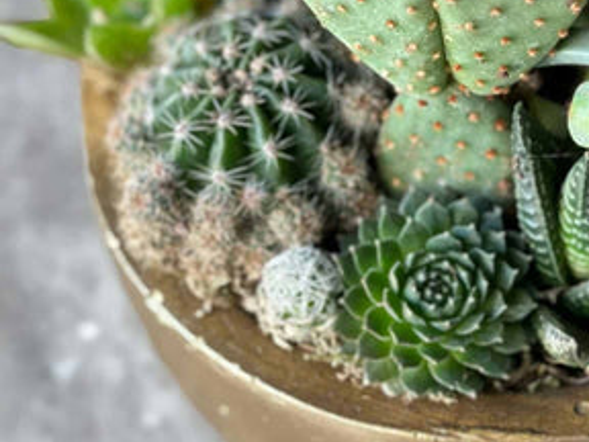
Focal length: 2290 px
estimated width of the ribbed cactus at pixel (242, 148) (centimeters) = 6.7
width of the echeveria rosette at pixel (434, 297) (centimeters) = 5.4
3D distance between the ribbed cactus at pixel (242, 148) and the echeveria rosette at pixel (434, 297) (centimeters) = 7.1
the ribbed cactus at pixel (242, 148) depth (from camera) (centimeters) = 63.2
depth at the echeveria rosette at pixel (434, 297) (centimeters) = 60.6
